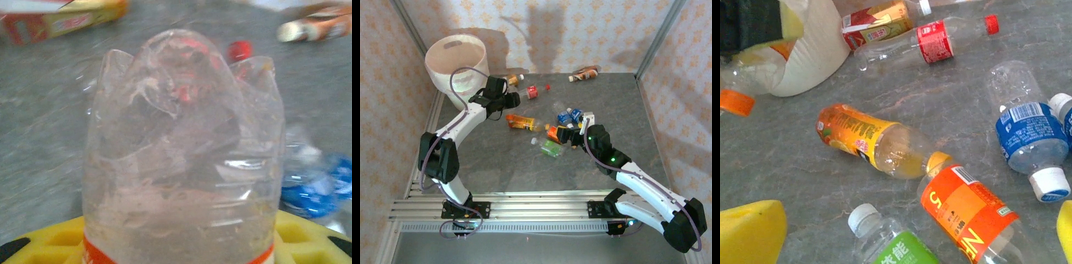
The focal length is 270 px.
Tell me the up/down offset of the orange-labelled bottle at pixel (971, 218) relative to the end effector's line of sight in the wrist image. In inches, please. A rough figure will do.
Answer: down: 4 inches
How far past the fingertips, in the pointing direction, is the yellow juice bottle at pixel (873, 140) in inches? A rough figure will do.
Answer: 8 inches
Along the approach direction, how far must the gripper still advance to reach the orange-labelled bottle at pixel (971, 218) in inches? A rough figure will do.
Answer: 4 inches
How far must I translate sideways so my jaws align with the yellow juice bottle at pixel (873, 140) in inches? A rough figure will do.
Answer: left: 2 inches
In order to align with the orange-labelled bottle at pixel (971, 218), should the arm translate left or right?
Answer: right
